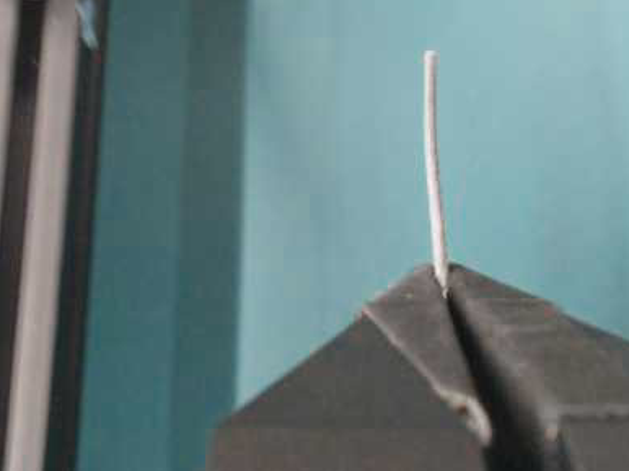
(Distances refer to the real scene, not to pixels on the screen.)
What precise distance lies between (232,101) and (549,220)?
7.6cm

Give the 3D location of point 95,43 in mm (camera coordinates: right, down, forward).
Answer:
(-45, -39, 218)

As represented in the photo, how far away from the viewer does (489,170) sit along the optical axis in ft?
0.77

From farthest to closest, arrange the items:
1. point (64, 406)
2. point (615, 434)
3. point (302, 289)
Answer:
point (302, 289) > point (64, 406) > point (615, 434)

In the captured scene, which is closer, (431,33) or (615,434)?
(615,434)

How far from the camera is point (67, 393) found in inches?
7.79

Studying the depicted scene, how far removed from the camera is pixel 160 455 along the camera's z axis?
222 millimetres

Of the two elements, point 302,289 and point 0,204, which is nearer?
point 0,204

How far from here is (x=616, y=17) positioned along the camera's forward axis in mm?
242

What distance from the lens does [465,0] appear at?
24.6 centimetres

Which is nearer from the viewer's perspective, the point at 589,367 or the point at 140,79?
the point at 589,367

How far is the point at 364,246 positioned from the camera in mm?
232

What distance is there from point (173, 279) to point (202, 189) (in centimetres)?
2.1

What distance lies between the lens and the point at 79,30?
8.27 inches

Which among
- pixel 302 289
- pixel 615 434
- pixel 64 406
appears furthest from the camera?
pixel 302 289

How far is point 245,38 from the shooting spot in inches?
9.75

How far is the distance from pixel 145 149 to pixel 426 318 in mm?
134

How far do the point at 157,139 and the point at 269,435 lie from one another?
0.17 m

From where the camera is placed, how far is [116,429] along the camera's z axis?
0.736ft

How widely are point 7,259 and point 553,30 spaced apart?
0.13 m

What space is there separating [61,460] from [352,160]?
0.09m

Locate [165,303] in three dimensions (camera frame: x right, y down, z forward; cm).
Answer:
(-3.3, 1.5, 23.1)

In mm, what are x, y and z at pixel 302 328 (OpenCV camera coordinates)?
(-3, 20, 228)
